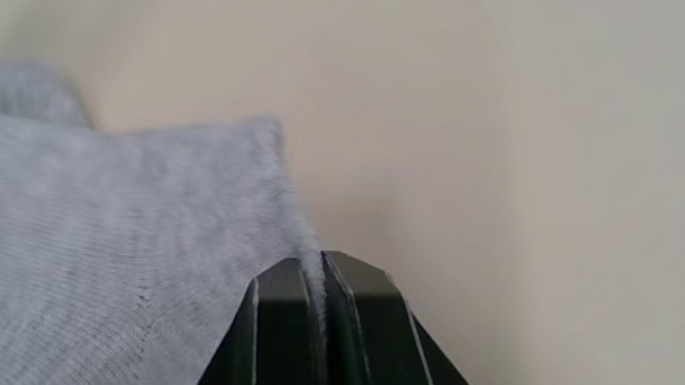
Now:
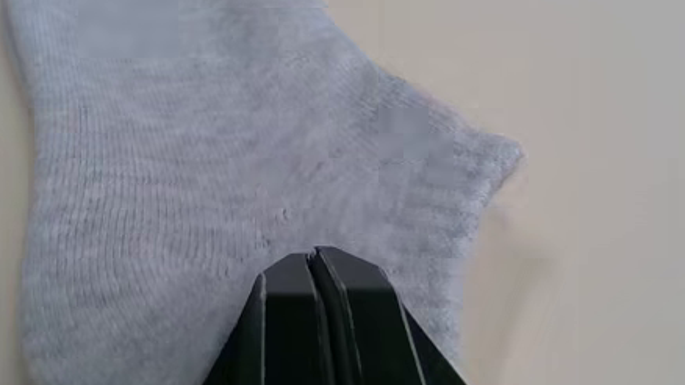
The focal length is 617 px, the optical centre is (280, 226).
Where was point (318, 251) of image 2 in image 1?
moved
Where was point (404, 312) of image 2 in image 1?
on the gripper
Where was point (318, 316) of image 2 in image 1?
on the gripper
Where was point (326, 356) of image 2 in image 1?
on the gripper
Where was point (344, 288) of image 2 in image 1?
on the gripper
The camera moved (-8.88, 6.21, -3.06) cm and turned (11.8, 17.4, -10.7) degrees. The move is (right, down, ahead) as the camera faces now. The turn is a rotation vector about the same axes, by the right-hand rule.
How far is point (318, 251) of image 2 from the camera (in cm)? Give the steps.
Same point in image 1: it moved, so can't triangulate
Estimated depth: about 8.9 cm
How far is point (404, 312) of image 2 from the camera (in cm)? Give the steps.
Same point in image 1: it moves with the camera, so can't triangulate
Estimated depth: about 7.2 cm
